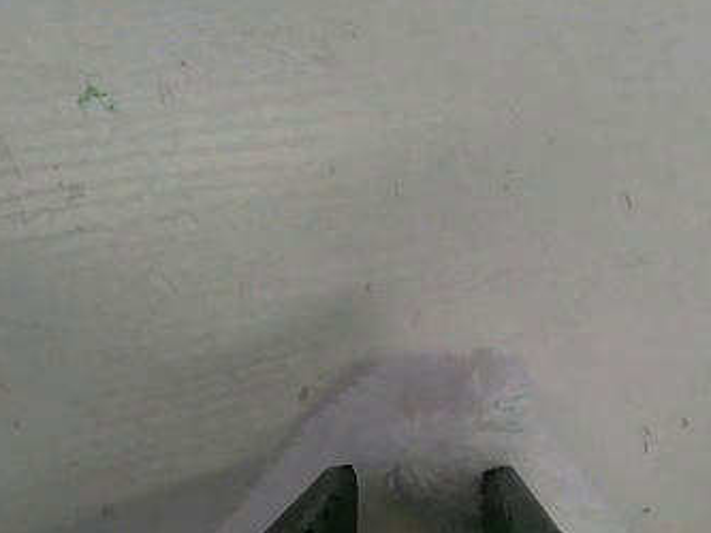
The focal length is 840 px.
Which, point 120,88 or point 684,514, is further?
point 684,514

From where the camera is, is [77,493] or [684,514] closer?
[77,493]

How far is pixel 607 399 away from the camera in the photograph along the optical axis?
213mm

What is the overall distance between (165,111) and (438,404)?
8.5cm

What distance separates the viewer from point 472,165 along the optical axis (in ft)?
0.645

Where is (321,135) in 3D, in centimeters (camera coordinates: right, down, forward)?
(-0.7, -2.7, 18.1)

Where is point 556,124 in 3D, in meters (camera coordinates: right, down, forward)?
(0.050, -0.035, 0.207)

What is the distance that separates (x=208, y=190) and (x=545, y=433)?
10.0 centimetres

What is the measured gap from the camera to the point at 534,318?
0.668 ft

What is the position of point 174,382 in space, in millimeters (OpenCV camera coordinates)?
(-35, 23, 167)

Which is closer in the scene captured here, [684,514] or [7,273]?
[7,273]

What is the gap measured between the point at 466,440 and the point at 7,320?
0.325ft

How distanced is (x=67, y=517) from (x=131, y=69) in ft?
0.277

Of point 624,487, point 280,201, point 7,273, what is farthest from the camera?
point 624,487

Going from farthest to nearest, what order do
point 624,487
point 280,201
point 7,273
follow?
1. point 624,487
2. point 280,201
3. point 7,273

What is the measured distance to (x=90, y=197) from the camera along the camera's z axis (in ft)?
0.532

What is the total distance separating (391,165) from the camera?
188 mm

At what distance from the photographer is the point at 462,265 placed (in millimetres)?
195

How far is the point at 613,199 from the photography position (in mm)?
215

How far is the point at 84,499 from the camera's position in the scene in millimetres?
160

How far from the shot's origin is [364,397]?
18.3 centimetres

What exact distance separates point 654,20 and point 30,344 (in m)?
0.172
